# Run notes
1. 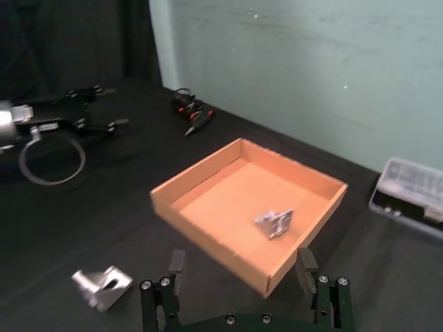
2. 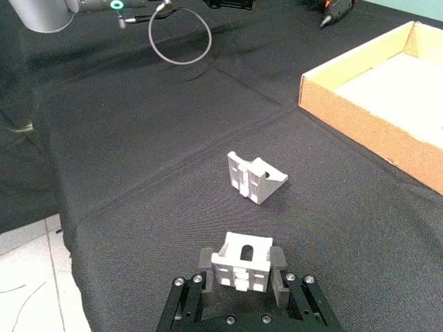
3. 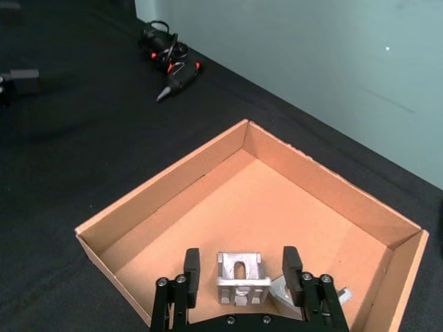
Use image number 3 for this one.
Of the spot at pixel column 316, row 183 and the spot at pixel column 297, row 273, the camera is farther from the spot at pixel column 316, row 183.
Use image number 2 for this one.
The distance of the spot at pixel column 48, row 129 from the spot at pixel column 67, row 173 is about 4 inches.
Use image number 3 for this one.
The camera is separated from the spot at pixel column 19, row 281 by 8 inches.
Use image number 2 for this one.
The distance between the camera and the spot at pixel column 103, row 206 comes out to 10 inches.
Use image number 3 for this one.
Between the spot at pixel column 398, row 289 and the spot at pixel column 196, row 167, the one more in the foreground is the spot at pixel column 398, row 289.
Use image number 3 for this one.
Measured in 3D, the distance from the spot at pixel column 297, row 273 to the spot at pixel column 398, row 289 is 4 inches.
